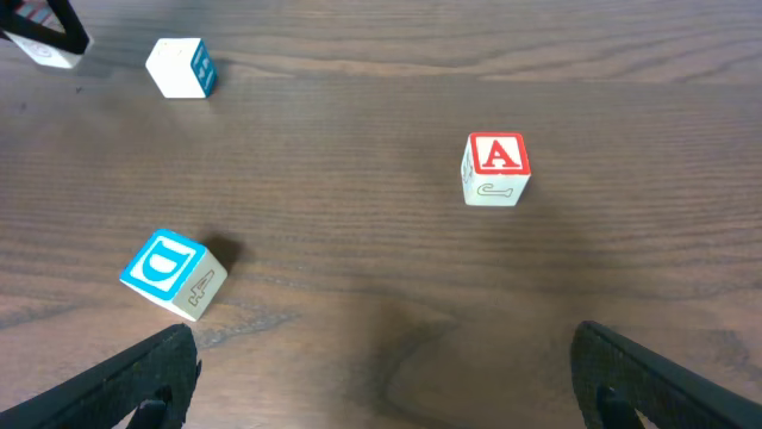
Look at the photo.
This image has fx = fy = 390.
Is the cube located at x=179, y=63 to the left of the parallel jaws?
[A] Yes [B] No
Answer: [A] Yes
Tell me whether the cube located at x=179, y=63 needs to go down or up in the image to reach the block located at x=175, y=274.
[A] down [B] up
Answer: [A] down
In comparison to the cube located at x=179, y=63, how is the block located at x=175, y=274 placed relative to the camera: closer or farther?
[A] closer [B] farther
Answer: [A] closer
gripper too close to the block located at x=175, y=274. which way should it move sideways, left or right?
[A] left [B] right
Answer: [B] right
